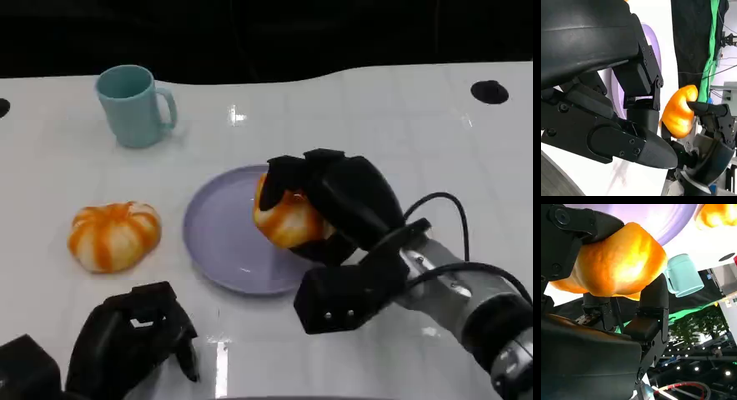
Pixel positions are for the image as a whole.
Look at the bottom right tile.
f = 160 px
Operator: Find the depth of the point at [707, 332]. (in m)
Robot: Estimated at 4.153 metres.
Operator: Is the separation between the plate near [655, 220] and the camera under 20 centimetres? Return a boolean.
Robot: False
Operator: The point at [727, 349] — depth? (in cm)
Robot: It's roughly 443.9 centimetres from the lens.
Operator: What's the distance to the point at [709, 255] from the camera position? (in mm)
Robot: About 489 millimetres from the camera.
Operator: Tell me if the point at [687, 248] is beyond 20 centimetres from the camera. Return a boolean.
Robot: True
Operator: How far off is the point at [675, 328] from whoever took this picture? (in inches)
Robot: It's 173.6 inches away.
